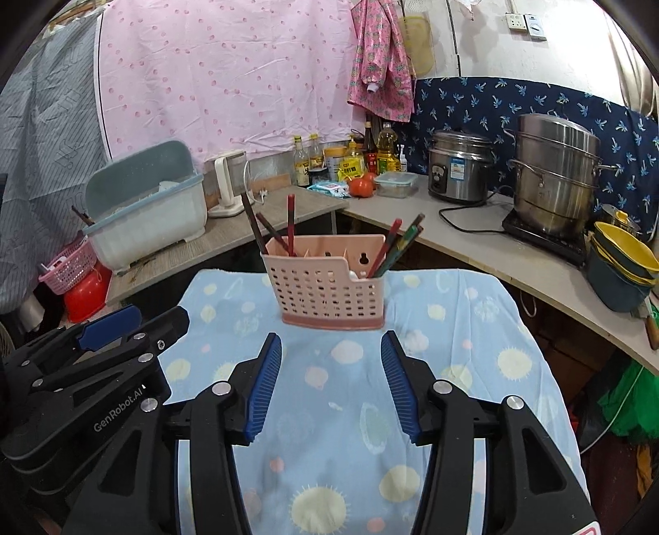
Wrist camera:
Between the surface at (500,319) and the pink perforated utensil holder at (328,284), the distance is 31.6 cm.
Between the surface at (334,173) and the light blue patterned cloth at (350,391), the distance is 94.6 cm.
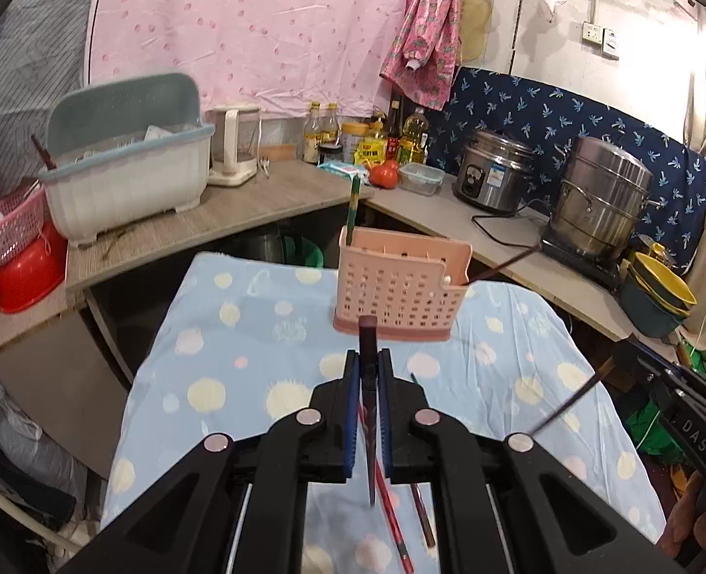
Between the dish rack at (127,166) and the surface at (472,80), the distance is 126.1 cm.
Between the surface at (469,128) and the pink perforated holder at (398,285), the distance is 107.9 cm.
